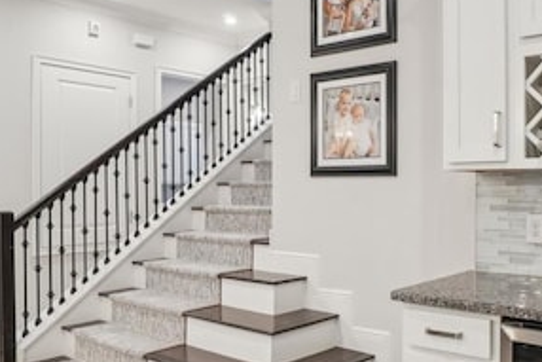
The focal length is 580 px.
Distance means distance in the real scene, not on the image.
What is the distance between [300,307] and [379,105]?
1.31 metres

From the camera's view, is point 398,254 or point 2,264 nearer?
point 398,254

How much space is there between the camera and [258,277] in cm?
360

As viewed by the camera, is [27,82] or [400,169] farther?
[27,82]

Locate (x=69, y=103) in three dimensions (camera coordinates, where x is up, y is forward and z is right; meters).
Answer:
(0.69, 5.58, -1.74)

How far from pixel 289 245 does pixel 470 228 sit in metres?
1.41

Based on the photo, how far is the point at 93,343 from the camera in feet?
12.7

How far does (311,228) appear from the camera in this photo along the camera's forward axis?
3.55 meters

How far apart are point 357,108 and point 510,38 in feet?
4.03

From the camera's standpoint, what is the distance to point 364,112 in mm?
3238

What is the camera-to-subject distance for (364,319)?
3.23m

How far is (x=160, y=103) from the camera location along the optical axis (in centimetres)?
630

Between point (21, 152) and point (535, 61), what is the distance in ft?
14.5

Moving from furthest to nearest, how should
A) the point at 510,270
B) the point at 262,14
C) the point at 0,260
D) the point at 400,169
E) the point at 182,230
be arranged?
the point at 262,14 > the point at 182,230 > the point at 0,260 > the point at 400,169 > the point at 510,270

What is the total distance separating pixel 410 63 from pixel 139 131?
2.45 meters

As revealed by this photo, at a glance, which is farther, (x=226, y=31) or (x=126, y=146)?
(x=226, y=31)

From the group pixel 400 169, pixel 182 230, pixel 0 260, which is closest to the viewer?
pixel 400 169

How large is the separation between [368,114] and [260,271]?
4.24 ft

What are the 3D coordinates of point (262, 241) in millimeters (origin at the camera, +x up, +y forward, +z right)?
(-420, 4035, -35)

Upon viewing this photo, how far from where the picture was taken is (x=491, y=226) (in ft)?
8.11

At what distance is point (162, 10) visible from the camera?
5.96 m

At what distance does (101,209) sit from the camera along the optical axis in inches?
219

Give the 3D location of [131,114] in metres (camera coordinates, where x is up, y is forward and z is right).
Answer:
(0.64, 5.98, -1.30)
